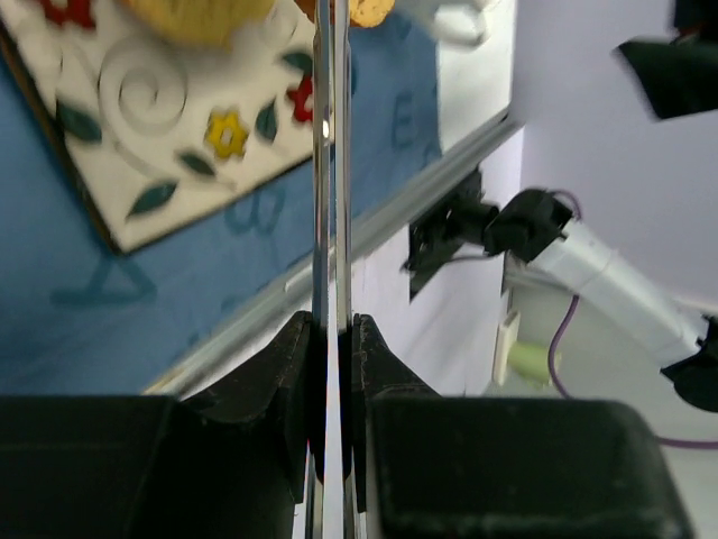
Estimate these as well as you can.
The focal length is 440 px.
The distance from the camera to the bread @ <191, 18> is 22.9 centimetres.
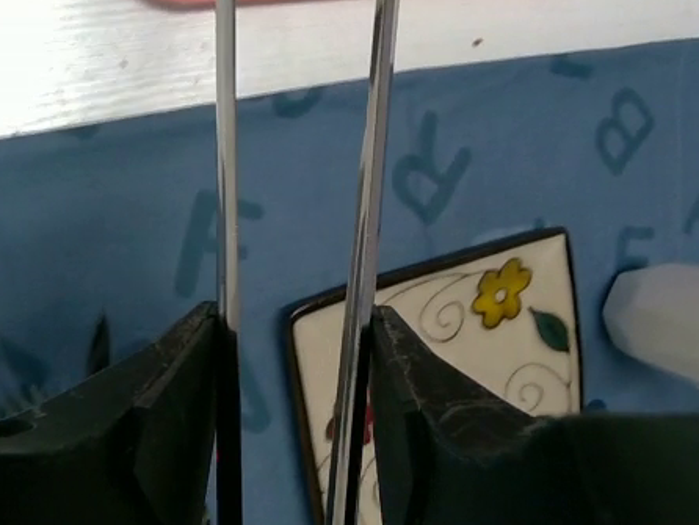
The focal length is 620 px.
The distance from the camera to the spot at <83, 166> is 27.9 centimetres.
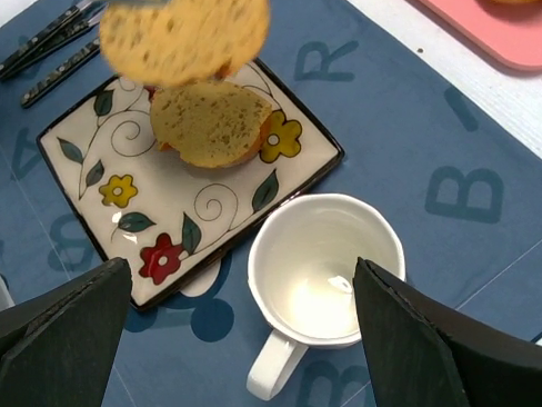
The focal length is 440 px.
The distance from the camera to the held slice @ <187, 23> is 27.7 centimetres.
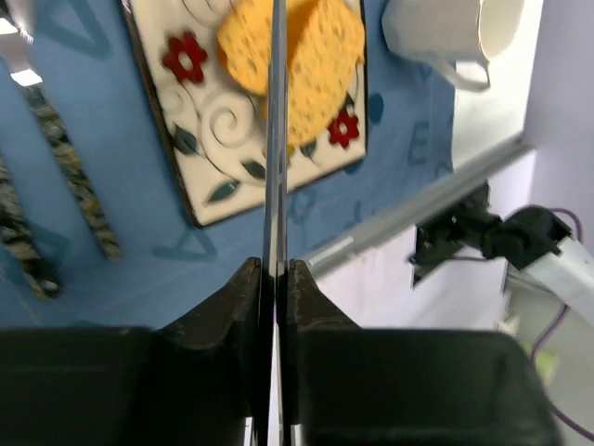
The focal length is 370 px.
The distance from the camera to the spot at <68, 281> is 27.2 centimetres.
